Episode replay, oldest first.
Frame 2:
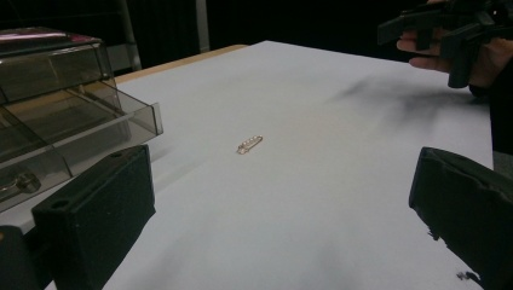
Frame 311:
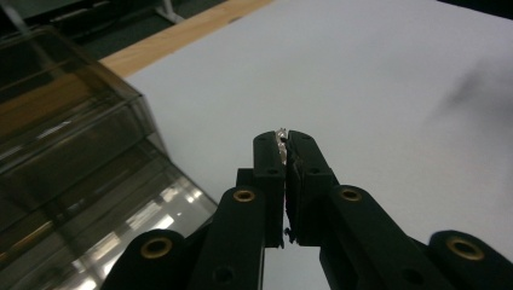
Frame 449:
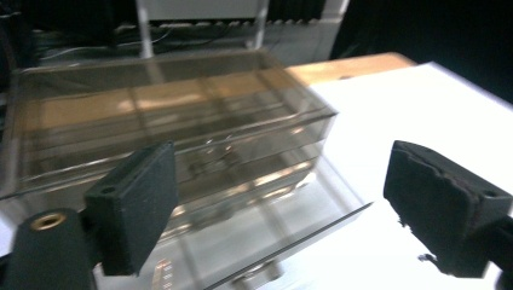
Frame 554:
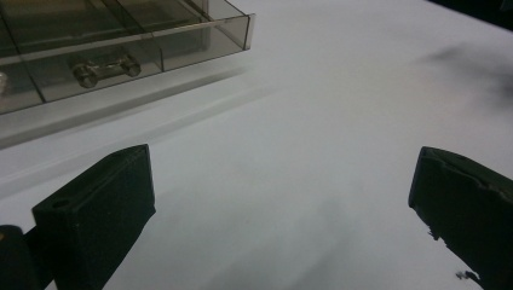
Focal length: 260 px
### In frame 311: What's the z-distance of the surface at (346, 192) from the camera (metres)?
~0.073 metres

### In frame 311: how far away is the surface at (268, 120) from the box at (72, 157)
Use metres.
~0.183 metres

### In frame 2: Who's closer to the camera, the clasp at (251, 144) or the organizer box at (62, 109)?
the organizer box

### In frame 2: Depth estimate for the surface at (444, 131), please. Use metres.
~0.317 metres

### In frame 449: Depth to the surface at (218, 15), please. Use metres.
~1.654 metres

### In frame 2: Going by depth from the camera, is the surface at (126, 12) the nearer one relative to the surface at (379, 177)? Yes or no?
no

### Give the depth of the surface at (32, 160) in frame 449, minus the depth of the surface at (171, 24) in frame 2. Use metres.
-2.016 metres

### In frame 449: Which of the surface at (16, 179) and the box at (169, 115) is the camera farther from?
the box at (169, 115)

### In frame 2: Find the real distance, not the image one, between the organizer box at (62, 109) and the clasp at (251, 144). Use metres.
~0.176 metres

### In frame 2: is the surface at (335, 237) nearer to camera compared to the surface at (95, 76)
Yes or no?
yes

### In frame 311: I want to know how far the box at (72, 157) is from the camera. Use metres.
~0.143 metres

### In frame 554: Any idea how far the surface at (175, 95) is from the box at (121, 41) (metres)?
~0.073 metres

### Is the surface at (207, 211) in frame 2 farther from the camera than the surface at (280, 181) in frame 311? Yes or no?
yes

